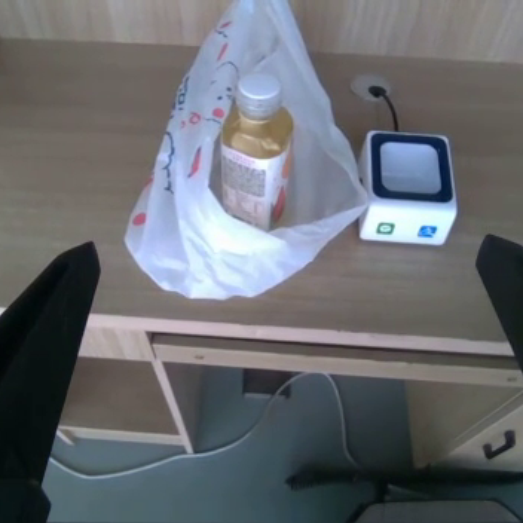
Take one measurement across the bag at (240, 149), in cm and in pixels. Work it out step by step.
Physical size ≈ 21.9 cm
Edge pixels: (168, 123), (366, 196)
Size in pixels = √((366 − 168)² + (196 − 123)²) = 211 px
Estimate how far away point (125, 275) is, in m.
0.52
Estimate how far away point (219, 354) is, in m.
0.59
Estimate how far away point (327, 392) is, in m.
1.18
